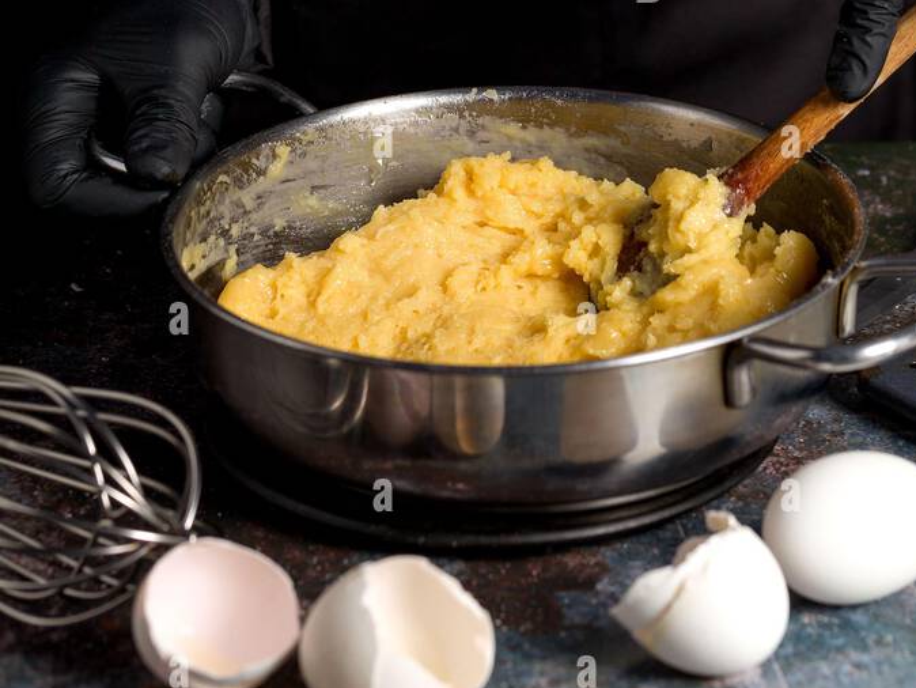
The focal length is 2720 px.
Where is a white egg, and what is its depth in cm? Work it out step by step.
Position in the image: (397, 645)
Edges: (299, 646), (494, 643)
Size in the image = sqrt((494 - 299)^2 + (646 - 643)^2) = 195 px
Actual size ≈ 5.4 cm
Depth = focal length * actual size / size in the image = 2720 * 5.4 / 195 = 75.3 cm
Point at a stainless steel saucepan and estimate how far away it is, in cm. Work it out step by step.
Position in the image: (514, 407)
Edges: (180, 282), (911, 344)
Size in the image = sqrt((911 - 180)^2 + (344 - 282)^2) = 734 px
Actual size ≈ 22.3 cm
Depth = focal length * actual size / size in the image = 2720 * 22.3 / 734 = 82.6 cm
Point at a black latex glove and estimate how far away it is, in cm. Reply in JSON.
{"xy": [139, 72], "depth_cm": 98.6}
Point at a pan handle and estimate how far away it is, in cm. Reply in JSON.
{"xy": [847, 309], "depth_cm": 86.7}
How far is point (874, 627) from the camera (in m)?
0.804
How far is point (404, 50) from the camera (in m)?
1.167
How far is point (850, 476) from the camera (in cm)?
81.3
